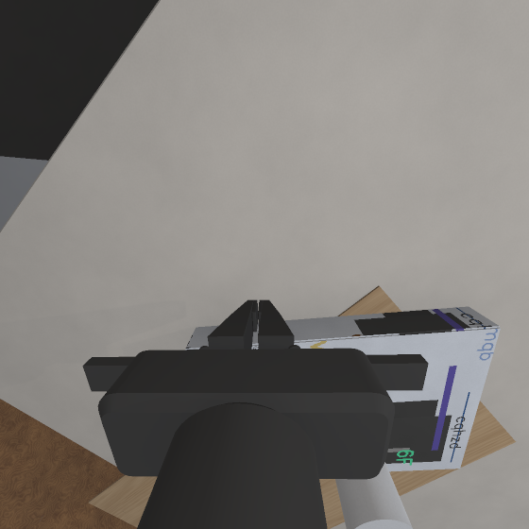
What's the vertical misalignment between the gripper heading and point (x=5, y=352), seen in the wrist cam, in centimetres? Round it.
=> 6 down
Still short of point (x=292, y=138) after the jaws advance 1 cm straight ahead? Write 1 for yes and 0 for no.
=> 1
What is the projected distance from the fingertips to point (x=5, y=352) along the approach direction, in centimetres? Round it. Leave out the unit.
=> 3
